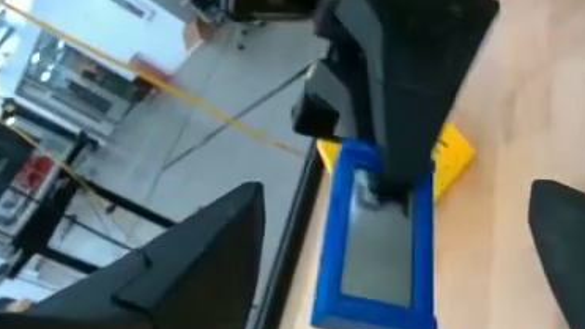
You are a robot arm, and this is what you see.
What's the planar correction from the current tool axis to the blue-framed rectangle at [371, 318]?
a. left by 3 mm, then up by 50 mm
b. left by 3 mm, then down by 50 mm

b. left by 3 mm, then down by 50 mm

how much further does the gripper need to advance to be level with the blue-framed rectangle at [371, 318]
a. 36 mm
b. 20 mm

b. 20 mm

